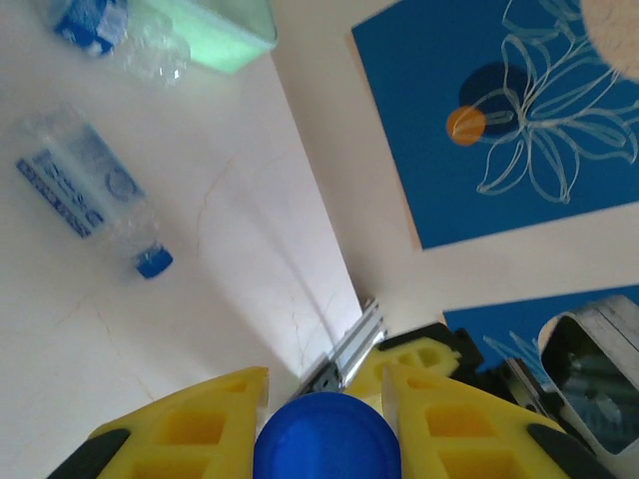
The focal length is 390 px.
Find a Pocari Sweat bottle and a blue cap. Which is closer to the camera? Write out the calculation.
Pocari Sweat bottle: pixel (65, 160), depth ≈ 30.1 cm
Blue cap: pixel (156, 258), depth ≈ 36.4 cm
Compare the depths: 30.1 < 36.4
Closer to the camera: Pocari Sweat bottle
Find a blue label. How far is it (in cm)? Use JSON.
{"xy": [92, 24], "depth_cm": 35.2}
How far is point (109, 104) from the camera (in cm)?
40.3
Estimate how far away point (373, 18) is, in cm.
66.0
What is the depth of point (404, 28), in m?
0.642
